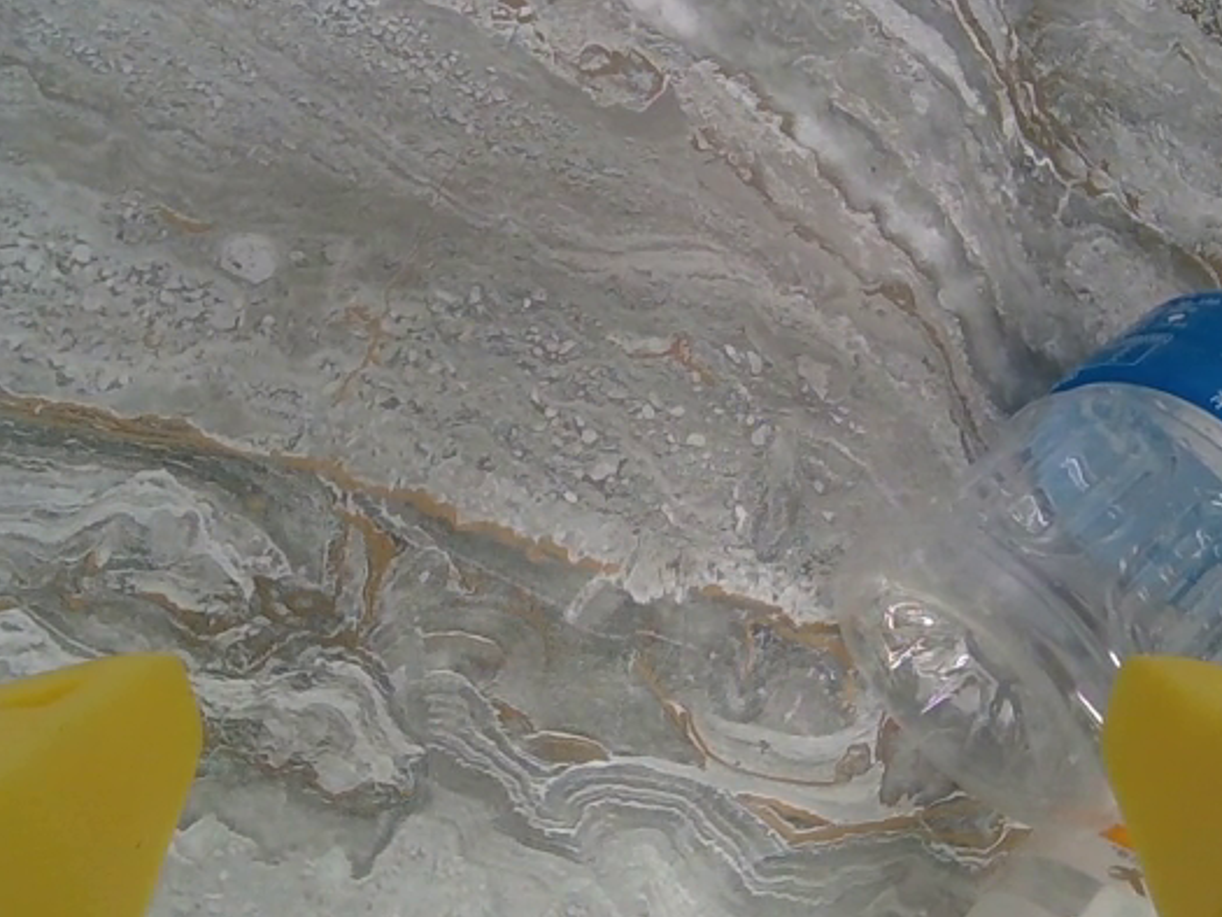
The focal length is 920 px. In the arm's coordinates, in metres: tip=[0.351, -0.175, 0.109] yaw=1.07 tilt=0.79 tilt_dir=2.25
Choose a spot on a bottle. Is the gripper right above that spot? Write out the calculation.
Bottle: pixel (1169, 501)
Spot straight below the gripper: (479, 668)
Offset right in the picture ≈ 0.125 m
Offset up in the picture ≈ 0.031 m
Picture right, in the arm's axes = (cos(yaw), sin(yaw)) = (cos(1.07), sin(1.07)) = (0.480, 0.877)
Picture up, in the arm's axes = (-sin(yaw), cos(yaw)) = (-0.877, 0.480)
Move = offset right × picture right + offset up × picture up = 0.125 × (0.480, 0.877) + 0.031 × (-0.877, 0.480) = (0.033, 0.125) m
Goal = tip + move = (0.351, -0.175) + (0.033, 0.125) = (0.384, -0.050) m
Length of the move = √(0.033² + 0.125²) = 0.129 m
Lined up (within 0.02 m)? 0.129 ≥ 0.02, so no
